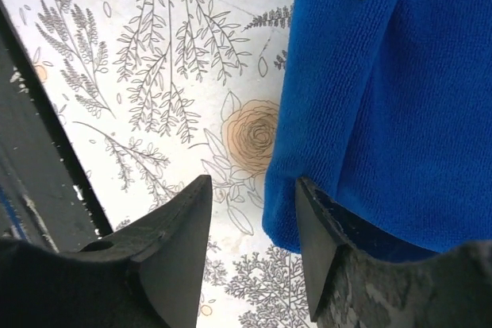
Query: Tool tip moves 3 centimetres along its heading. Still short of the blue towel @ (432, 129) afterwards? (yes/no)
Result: no
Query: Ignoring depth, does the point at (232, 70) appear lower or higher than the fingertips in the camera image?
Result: higher
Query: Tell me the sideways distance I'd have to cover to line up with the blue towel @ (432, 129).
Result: 0.076 metres to the right
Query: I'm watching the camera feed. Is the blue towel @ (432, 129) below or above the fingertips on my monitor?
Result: above
